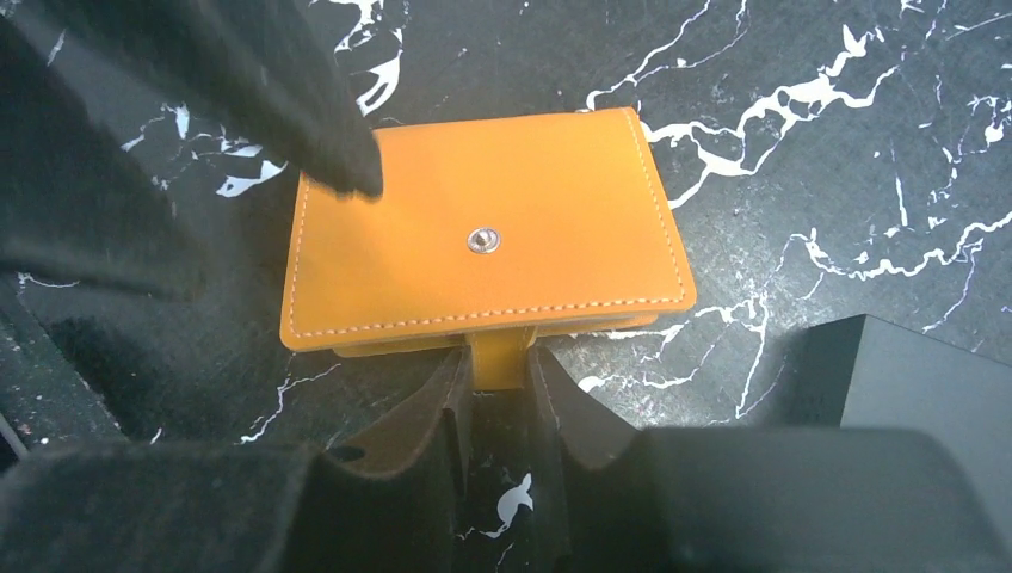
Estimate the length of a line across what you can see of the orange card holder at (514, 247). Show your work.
True size ≈ 10.1 cm
Opposite edges: (288, 271), (679, 238)
Apparent size = √((679 − 288)² + (271 − 238)²) = 392 px
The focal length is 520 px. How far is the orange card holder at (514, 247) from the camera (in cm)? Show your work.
Distance from the camera = focal length × true size ÷ apparent size = 520 × 10.1 ÷ 392 = 13.4 cm
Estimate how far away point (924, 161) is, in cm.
17.8
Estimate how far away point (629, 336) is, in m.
0.165
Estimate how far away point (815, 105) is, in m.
0.182
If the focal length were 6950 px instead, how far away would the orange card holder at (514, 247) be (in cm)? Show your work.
Distance from the camera = focal length × true size ÷ apparent size = 6950 × 10.1 ÷ 392 = 179.1 cm
